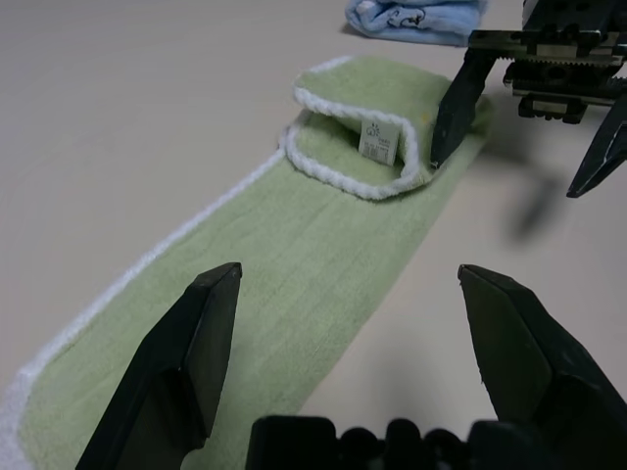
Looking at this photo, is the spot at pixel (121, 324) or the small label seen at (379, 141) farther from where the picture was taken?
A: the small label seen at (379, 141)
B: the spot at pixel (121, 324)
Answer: A: the small label seen at (379, 141)
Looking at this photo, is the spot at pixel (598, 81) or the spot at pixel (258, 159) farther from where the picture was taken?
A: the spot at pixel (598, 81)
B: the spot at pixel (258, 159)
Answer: B: the spot at pixel (258, 159)
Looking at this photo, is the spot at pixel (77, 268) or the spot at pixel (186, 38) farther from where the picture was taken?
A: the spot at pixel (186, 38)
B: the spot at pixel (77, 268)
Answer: A: the spot at pixel (186, 38)
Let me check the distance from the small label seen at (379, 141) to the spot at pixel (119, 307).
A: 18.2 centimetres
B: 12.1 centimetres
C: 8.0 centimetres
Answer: A: 18.2 centimetres
